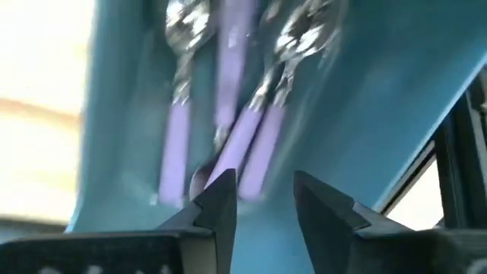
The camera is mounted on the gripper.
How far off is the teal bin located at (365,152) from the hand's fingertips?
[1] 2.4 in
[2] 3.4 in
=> 1
